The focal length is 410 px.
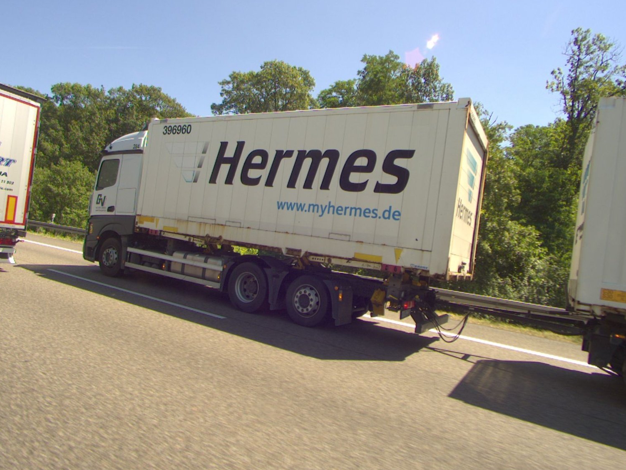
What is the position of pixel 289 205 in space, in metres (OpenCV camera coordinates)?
(-0.45, -0.55, 7.82)

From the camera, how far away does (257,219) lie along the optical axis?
8143 mm

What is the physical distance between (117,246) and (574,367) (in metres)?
10.2

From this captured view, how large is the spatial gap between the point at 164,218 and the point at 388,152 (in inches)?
217

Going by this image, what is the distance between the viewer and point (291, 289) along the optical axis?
786 centimetres

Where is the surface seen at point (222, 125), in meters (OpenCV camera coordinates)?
(-1.96, -2.27, 8.79)

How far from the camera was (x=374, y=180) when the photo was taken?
275 inches

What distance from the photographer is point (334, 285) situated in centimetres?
790

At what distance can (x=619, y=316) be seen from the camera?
615 cm

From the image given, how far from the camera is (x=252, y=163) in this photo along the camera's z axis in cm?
824

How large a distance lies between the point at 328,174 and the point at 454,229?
239cm

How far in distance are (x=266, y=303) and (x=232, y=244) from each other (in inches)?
87.1

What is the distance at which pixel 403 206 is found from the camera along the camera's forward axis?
22.1 feet

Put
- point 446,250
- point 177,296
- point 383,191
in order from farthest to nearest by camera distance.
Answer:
point 177,296, point 383,191, point 446,250

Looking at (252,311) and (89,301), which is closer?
(89,301)

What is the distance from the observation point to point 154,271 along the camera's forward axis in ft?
31.2

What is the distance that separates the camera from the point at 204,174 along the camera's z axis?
8.97 meters

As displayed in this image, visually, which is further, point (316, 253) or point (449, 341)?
point (449, 341)

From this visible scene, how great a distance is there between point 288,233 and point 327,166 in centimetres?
140

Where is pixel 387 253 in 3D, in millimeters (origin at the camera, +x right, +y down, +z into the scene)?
(1222, 293, 6790)

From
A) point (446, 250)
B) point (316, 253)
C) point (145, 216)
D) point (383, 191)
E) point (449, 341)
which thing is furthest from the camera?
point (145, 216)

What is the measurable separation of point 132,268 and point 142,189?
1868mm
